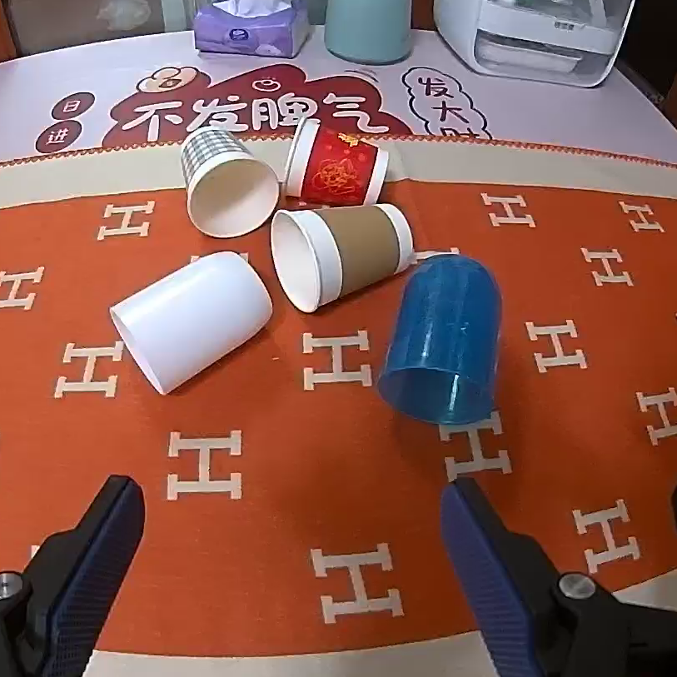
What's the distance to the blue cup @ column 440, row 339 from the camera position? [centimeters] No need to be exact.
29 centimeters.
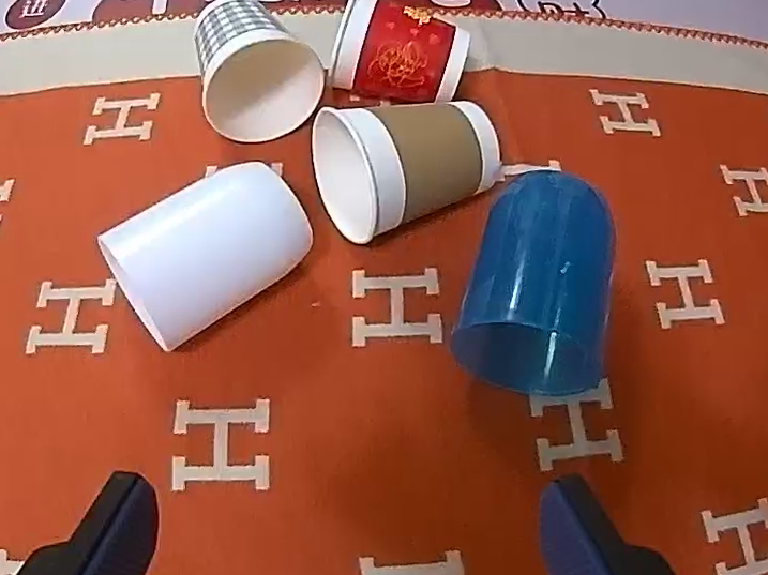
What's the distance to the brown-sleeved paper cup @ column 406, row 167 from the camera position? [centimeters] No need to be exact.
32 centimeters.
